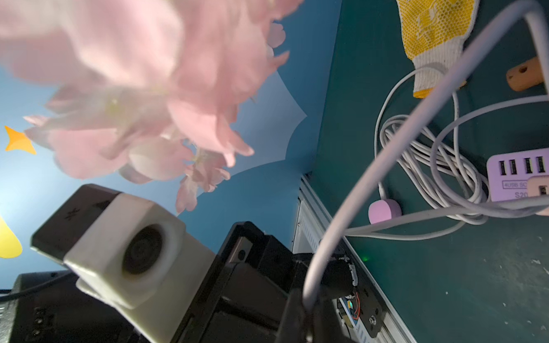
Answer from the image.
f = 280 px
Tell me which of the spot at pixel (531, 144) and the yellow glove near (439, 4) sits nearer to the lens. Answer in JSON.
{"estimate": "spot at pixel (531, 144)"}
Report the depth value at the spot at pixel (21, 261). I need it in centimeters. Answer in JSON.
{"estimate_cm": 72.2}
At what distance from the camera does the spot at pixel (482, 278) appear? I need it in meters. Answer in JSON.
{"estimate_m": 0.293}
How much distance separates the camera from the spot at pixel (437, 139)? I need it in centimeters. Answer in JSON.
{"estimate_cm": 33.3}
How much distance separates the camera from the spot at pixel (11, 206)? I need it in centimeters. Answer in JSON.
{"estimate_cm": 65.2}
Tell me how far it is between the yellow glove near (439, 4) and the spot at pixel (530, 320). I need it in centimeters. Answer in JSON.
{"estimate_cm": 33.7}
